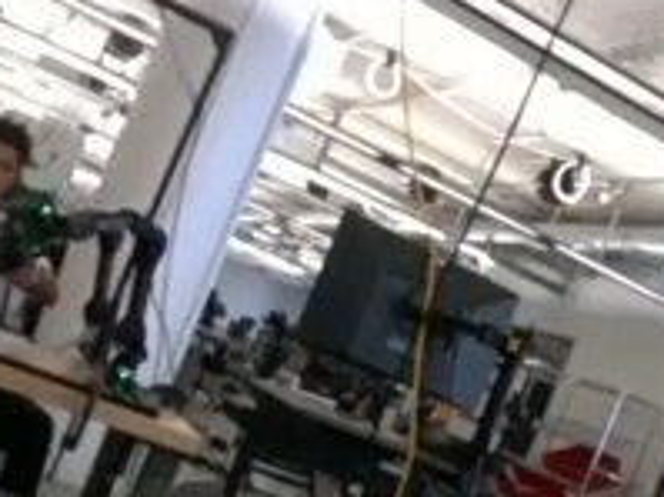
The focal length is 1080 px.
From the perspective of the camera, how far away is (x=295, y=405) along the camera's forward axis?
2.98 metres

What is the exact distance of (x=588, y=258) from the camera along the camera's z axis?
213.00 inches

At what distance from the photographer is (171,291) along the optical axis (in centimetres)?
381.7

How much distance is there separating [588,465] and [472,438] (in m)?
2.79

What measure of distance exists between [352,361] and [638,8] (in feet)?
6.99

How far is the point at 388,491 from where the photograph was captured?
2889 millimetres

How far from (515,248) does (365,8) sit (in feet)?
5.46

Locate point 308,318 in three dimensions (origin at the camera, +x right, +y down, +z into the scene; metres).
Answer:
(-0.061, 0.191, 2.876)

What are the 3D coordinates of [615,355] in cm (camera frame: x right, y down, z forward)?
(148.5, 56.5, 561.8)

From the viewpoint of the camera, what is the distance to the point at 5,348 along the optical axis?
8.050 ft

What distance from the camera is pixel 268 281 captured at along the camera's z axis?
16.332 feet

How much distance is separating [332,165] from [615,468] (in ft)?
7.01

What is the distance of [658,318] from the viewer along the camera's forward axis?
220.03 inches

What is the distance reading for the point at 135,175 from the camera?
3624 millimetres

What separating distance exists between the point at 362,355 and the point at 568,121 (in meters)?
2.67

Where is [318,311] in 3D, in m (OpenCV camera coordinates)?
(-0.034, 0.174, 2.881)

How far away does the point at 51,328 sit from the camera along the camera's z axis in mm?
2952
